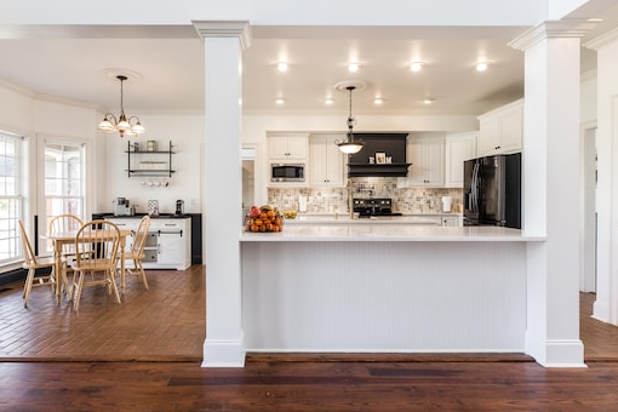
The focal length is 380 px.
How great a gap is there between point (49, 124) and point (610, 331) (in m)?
6.93

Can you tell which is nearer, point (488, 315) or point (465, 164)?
point (488, 315)

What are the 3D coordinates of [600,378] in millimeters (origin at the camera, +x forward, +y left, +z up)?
(2627, -1848, -1100)

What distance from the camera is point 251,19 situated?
8.30ft

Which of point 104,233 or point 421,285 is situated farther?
point 104,233

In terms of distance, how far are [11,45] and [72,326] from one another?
274 centimetres

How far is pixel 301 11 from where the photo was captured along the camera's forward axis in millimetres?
2551

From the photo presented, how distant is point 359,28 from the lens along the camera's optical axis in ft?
8.63

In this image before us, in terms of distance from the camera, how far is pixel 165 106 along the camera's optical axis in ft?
19.1

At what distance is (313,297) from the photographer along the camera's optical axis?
9.32ft

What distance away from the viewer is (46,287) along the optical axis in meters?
4.69

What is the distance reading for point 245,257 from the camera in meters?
2.76

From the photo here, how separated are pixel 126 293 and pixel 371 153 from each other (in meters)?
4.27

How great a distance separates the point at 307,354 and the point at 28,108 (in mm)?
5086

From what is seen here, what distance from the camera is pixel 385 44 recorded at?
359 cm

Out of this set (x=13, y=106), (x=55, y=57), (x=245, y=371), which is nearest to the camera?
(x=245, y=371)

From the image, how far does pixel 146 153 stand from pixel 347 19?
4759 mm

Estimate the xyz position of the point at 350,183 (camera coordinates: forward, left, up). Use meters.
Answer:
(6.80, -0.71, 0.40)

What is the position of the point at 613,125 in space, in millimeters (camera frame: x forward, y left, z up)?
(3644, -2712, 727)

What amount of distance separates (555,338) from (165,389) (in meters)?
2.63

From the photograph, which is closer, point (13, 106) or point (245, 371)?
point (245, 371)

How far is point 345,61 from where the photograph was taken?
13.1 feet

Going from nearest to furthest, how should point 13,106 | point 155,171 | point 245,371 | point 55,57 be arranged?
point 245,371 < point 55,57 < point 13,106 < point 155,171
